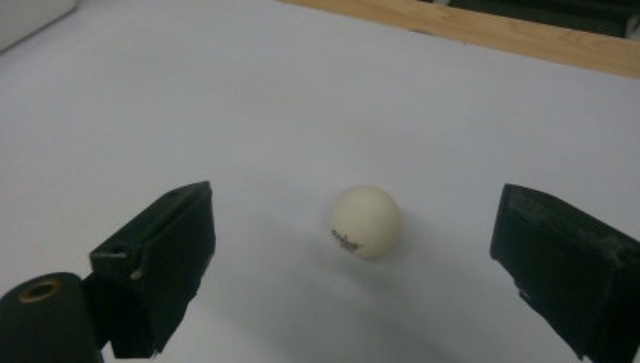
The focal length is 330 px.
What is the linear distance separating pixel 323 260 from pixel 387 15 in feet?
1.003

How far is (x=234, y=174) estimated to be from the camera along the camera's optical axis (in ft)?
0.768

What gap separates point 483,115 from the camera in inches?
10.00

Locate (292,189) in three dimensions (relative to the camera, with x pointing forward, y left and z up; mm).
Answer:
(224, 19, -6)

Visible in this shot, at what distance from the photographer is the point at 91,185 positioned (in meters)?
0.236

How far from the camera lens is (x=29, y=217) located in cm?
22.3

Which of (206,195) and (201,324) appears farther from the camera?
(201,324)

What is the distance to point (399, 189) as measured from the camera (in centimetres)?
21.9

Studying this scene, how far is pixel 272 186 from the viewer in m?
0.226

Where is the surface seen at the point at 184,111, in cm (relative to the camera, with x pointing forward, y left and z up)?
(27.5, 11.3, 5.9)

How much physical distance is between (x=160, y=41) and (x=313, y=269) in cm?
29.5

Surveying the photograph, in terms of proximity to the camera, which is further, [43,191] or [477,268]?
[43,191]

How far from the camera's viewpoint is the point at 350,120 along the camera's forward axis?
25.8 centimetres

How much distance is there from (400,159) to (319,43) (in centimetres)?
16.1

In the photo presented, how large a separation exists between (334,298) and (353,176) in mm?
84

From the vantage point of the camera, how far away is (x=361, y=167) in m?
0.232
